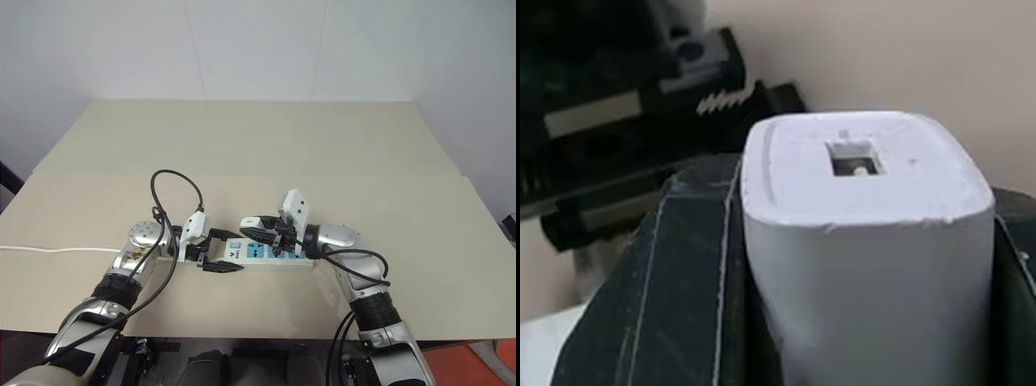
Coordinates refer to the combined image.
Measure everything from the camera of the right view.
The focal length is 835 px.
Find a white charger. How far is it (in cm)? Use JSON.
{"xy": [862, 280], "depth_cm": 6.8}
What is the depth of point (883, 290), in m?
0.068
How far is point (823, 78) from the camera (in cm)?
28.1
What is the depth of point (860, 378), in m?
0.069
